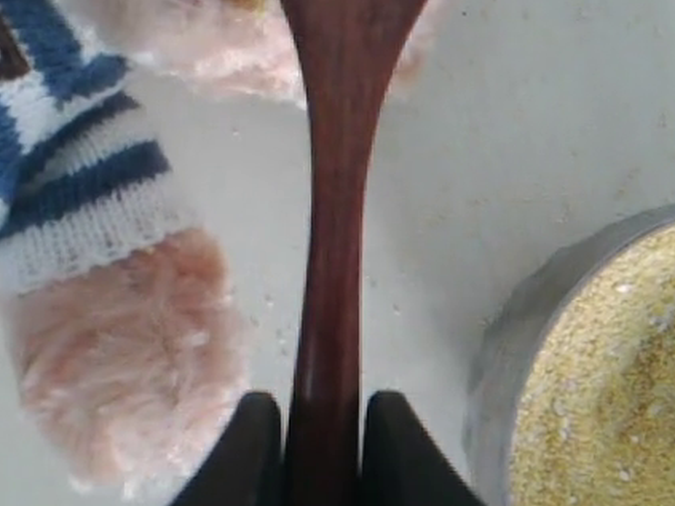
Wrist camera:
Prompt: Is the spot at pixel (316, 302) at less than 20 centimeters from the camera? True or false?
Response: True.

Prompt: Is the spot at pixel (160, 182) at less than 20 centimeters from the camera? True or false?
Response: True.

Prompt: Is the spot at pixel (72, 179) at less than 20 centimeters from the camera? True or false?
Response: True.

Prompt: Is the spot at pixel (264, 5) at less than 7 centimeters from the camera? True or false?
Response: False.

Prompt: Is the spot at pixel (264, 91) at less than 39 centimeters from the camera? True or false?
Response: True.

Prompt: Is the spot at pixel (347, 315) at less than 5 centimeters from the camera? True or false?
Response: False.

